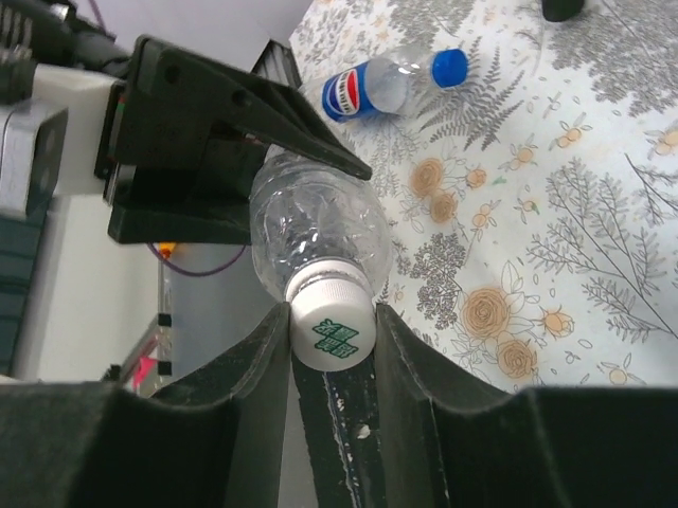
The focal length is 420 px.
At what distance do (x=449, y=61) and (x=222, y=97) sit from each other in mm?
230

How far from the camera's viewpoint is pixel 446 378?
81 mm

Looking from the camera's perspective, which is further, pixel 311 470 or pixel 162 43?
pixel 162 43

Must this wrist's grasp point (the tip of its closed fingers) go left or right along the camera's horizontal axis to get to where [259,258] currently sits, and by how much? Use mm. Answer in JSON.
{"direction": "left", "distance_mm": 36}

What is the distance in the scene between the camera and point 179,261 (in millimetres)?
906

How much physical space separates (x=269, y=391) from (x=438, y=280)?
0.307m

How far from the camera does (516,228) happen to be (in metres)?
0.317

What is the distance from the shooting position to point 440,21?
435 millimetres

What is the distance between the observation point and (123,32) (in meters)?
0.690

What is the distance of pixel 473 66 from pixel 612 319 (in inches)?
10.17

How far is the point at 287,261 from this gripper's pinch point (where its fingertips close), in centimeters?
3.5

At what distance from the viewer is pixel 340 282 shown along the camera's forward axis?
0.137 meters

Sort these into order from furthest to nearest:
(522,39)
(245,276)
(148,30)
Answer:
1. (148,30)
2. (245,276)
3. (522,39)

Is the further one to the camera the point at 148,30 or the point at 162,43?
the point at 148,30

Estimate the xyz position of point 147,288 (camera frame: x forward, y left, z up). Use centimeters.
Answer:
(248.2, 114.8, -17.8)

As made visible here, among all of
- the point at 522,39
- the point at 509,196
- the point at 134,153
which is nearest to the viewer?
the point at 134,153

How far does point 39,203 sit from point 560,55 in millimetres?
360

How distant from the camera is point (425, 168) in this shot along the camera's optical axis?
40.4 cm

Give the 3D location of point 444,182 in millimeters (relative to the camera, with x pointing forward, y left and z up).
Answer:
(383, -97, 70)

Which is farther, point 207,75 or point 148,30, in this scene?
point 148,30

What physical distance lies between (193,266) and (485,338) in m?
0.659

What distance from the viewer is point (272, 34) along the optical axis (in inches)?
29.77

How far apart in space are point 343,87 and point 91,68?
25.8 centimetres

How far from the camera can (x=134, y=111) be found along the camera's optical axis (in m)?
0.193

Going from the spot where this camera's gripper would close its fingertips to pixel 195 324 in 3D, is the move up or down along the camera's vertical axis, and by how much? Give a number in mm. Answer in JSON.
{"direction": "down", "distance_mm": 101}

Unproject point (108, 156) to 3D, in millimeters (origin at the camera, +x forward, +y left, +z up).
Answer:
(206, 115, 51)

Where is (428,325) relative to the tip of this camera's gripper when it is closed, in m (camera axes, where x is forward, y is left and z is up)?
(0.212, -0.079, -0.039)
